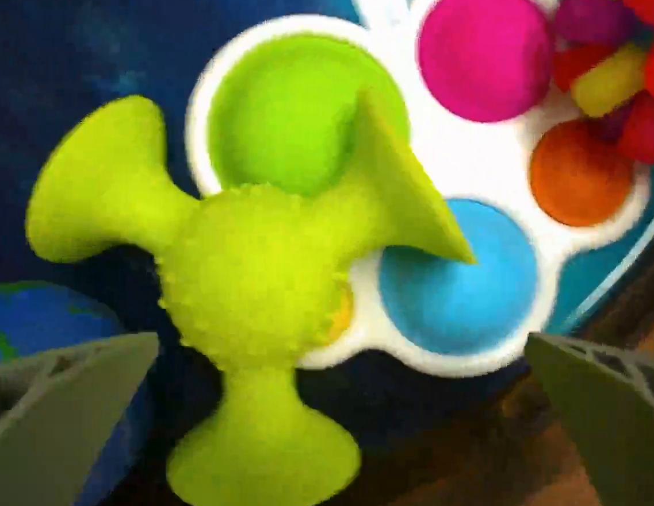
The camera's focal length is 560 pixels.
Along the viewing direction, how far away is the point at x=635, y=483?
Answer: Approximately 80 millimetres.
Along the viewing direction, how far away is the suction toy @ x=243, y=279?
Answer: Approximately 126 millimetres.
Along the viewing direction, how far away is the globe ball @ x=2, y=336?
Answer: Approximately 128 millimetres.
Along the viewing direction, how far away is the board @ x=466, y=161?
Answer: Approximately 167 millimetres.
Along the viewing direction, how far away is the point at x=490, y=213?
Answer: Approximately 167 millimetres.
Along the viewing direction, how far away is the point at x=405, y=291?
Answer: Approximately 167 millimetres.
